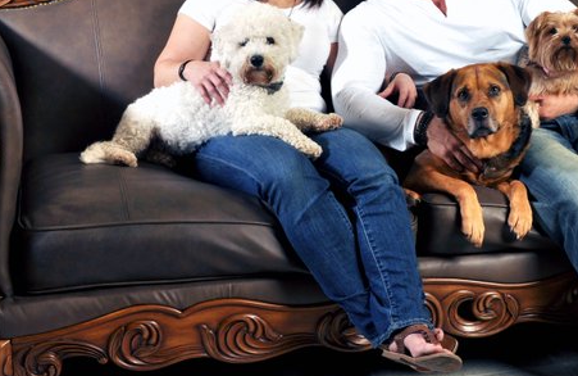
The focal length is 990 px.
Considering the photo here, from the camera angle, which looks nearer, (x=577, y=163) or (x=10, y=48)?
(x=577, y=163)

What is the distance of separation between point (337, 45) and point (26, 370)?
3.84 ft

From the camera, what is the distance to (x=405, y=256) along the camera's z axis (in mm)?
2115

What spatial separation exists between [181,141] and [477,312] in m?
0.83

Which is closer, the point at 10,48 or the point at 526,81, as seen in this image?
the point at 526,81

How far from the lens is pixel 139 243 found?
6.99 feet

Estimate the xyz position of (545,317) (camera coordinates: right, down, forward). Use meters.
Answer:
(0.62, 0.31, 2.37)

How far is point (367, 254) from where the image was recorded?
213 centimetres

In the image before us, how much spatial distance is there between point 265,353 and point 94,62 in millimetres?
1020

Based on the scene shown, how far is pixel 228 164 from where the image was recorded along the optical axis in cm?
229

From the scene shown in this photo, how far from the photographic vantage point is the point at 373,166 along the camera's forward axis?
2.21m

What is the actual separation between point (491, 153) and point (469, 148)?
0.17 ft

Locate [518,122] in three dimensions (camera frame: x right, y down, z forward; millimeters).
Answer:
(547, -155, 2325)

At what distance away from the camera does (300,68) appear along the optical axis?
2.64 m

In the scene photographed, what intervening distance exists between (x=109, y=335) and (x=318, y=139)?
662 millimetres

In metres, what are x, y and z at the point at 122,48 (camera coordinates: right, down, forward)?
(-0.47, -0.39, 2.80)

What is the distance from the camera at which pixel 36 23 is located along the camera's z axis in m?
2.80

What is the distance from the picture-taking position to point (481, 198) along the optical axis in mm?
2264

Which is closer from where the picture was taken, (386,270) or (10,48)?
(386,270)

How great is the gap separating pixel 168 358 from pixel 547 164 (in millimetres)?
971

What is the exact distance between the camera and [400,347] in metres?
2.07
